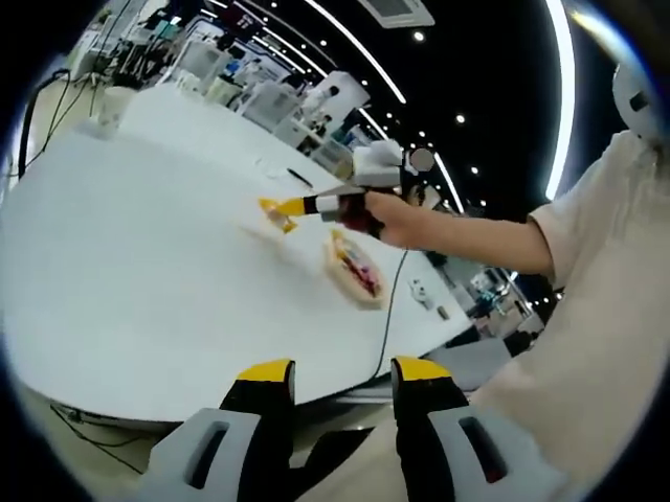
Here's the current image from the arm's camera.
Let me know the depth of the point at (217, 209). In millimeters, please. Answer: roughly 331 millimeters
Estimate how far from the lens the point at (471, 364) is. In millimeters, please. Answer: roughly 411 millimeters
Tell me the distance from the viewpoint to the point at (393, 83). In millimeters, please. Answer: roughly 3237 millimeters
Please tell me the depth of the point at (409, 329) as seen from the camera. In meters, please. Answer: roughly 0.578 meters
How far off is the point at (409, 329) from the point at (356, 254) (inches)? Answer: roughly 10.2 inches
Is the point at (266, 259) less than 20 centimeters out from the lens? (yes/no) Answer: no
